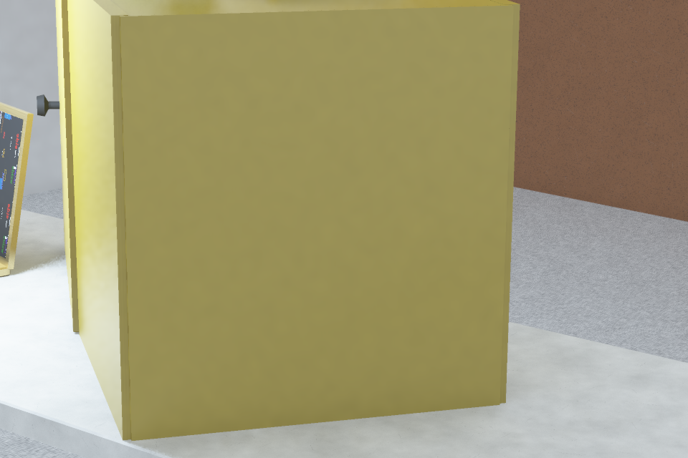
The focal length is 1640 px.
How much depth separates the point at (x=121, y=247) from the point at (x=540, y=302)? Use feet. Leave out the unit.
10.3
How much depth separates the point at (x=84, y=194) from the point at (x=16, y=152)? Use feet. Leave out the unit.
1.1
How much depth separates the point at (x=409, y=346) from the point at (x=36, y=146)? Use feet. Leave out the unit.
13.9
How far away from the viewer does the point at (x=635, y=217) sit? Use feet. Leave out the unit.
18.2
